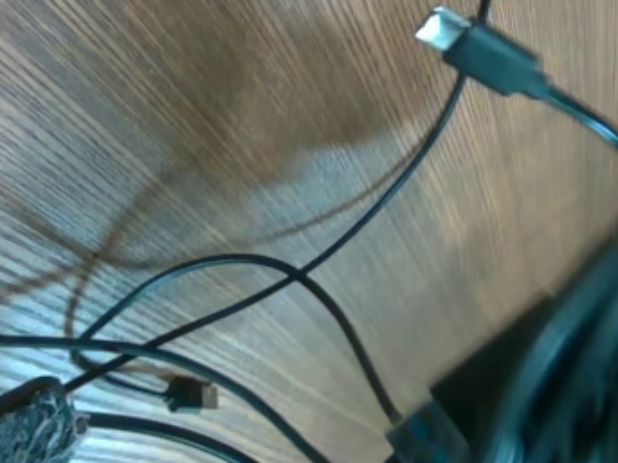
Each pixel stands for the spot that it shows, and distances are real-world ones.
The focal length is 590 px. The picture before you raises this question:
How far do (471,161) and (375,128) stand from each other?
0.076 metres

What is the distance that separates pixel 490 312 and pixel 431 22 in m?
0.270

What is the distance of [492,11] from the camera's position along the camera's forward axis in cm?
23.8

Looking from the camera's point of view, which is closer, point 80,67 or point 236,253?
point 80,67

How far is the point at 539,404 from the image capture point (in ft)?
0.315

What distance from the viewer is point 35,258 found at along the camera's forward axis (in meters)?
0.201

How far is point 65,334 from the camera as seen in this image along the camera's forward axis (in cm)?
22.9

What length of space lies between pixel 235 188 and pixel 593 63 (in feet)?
0.688

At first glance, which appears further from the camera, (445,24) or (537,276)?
(537,276)

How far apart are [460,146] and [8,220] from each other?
0.198 metres

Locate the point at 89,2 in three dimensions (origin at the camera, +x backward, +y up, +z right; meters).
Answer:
(-0.158, 0.061, -0.059)

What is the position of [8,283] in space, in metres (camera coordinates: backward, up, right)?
(-0.202, -0.017, -0.099)

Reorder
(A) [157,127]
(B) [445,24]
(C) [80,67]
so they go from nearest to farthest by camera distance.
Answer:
1. (C) [80,67]
2. (A) [157,127]
3. (B) [445,24]

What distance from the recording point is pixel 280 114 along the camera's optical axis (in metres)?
0.215

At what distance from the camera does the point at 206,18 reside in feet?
0.582

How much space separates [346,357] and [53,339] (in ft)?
0.594

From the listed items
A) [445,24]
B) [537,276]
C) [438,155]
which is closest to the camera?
[445,24]

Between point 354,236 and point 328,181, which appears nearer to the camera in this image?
point 328,181

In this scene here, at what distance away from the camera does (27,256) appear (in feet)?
0.654

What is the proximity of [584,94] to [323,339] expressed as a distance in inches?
7.94

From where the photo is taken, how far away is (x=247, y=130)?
0.212 meters

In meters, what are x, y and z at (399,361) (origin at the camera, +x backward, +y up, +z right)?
(-0.403, -0.089, 0.063)

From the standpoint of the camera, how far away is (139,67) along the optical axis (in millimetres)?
177
